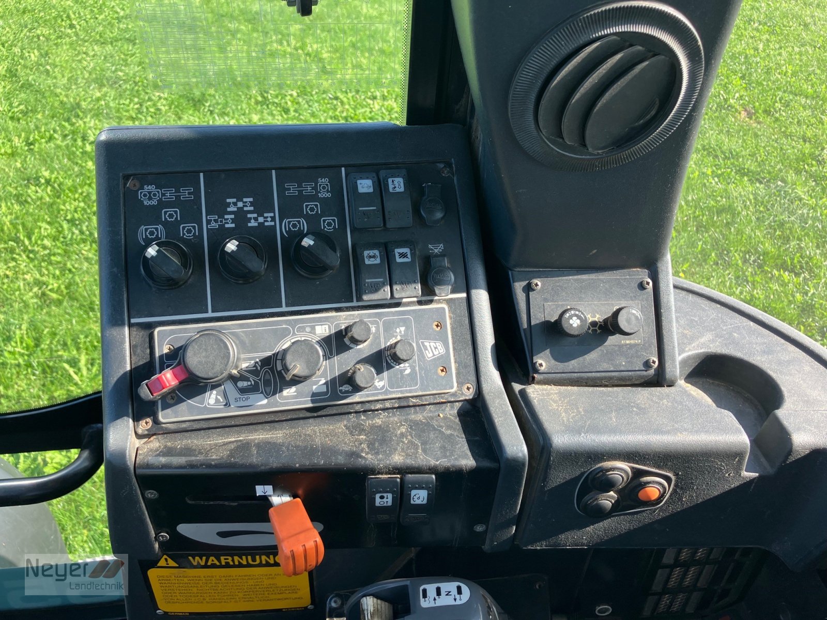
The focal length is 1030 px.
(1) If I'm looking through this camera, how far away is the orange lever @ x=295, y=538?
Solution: approx. 0.777 m
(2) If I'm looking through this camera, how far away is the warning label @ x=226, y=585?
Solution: approx. 0.902 m
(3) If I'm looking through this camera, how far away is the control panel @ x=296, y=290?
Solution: approx. 0.838 m
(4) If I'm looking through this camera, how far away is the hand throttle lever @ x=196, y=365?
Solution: approx. 0.787 m
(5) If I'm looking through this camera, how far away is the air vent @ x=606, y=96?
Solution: approx. 0.754 m
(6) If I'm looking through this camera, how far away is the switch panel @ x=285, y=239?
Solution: approx. 0.845 m
